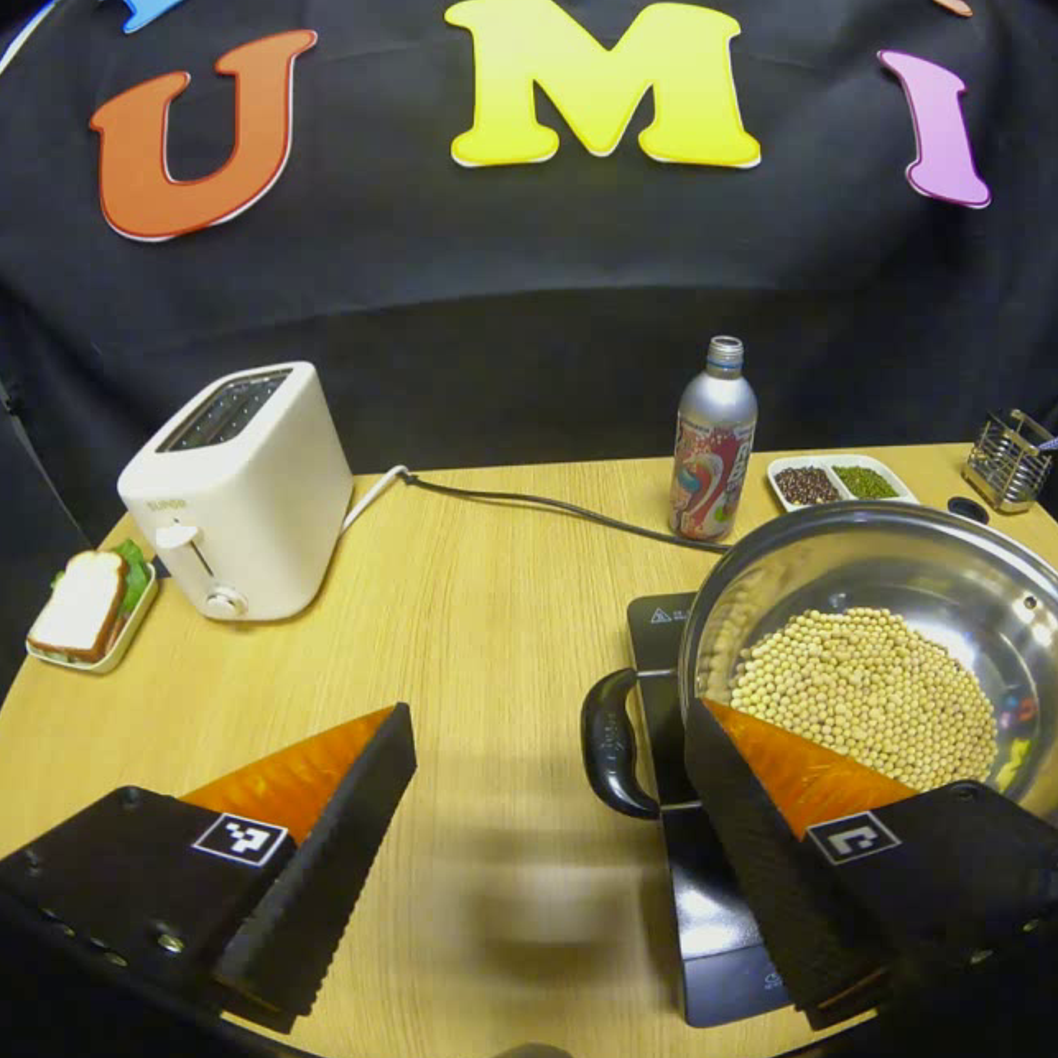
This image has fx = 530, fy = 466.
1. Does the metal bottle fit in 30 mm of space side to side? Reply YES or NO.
NO.
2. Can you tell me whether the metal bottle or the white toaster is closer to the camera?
white toaster
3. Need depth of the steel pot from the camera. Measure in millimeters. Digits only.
264
